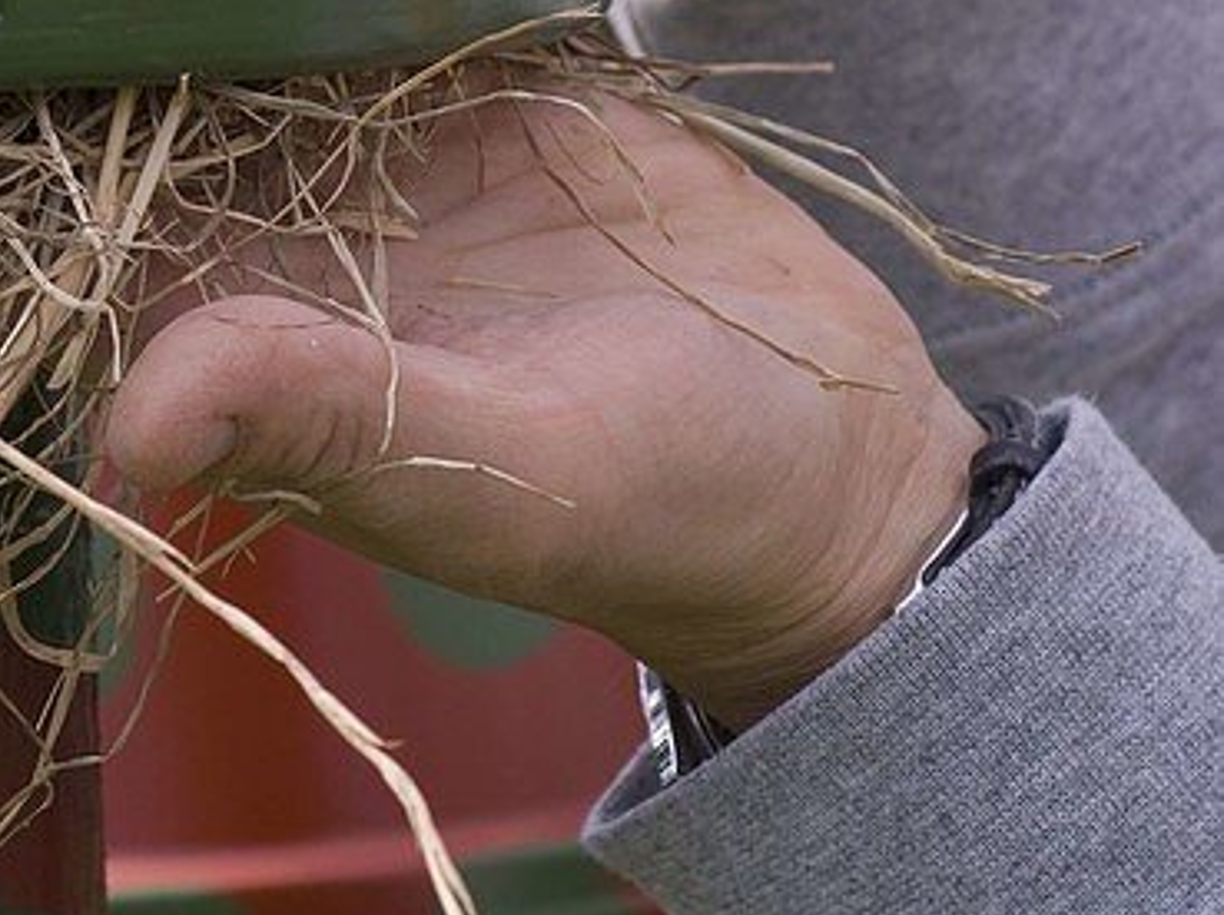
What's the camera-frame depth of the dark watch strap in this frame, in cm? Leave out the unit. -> 64.2
